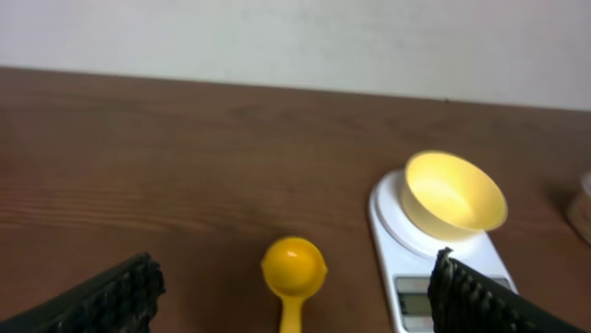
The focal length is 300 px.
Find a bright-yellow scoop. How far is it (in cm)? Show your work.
Position in the image: (294, 267)
Opposite edges: (273, 290), (324, 275)
Size in pixels = sqrt((324 - 273)^2 + (290 - 275)^2) = 53 px
Physical size ≈ 5.6 cm
Depth = focal length * physical size / size in pixels = 300 * 5.6 / 53 = 31.7 cm
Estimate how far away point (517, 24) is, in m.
0.564
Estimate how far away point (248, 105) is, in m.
0.560
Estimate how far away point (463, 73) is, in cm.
62.9
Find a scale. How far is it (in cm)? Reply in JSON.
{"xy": [407, 248], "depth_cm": 35.4}
